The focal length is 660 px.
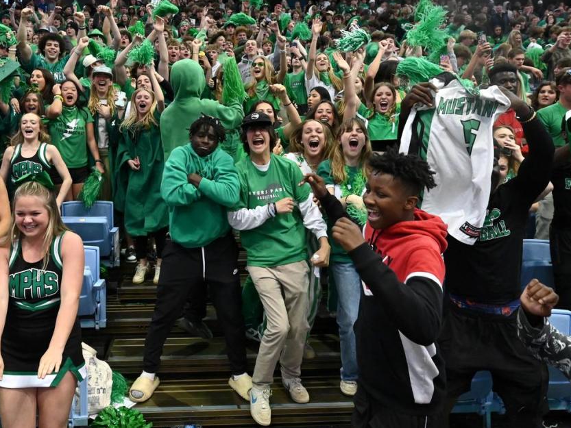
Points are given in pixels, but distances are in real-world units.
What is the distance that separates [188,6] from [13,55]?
10.1 m

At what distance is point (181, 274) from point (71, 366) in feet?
3.54

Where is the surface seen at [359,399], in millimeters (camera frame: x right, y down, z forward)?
(306, 767, 2723)

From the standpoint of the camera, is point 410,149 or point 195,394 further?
point 195,394

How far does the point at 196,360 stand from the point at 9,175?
2.23m

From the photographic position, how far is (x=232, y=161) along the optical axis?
4349mm

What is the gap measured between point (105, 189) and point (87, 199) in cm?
67

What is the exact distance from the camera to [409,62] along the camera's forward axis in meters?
3.50

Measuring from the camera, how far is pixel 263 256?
430 cm

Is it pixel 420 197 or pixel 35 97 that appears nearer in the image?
pixel 420 197

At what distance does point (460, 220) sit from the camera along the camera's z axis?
3.30 meters

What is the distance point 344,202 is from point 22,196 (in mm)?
1963

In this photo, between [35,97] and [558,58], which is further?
[558,58]

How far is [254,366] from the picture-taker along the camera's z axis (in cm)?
470

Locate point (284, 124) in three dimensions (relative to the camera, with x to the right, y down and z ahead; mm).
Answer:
(-13, -892, 6603)

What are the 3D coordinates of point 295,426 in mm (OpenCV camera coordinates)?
(67, 1380, 4279)

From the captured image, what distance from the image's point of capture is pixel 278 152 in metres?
5.29

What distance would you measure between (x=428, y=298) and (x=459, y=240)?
1.15 m

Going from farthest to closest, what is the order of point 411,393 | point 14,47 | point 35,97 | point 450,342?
point 14,47
point 35,97
point 450,342
point 411,393

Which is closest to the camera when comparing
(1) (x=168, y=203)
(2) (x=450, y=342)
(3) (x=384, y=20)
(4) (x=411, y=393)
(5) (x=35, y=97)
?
(4) (x=411, y=393)

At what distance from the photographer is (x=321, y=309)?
213 inches

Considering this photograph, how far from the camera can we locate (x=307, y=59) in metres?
8.21

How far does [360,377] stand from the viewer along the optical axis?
107 inches
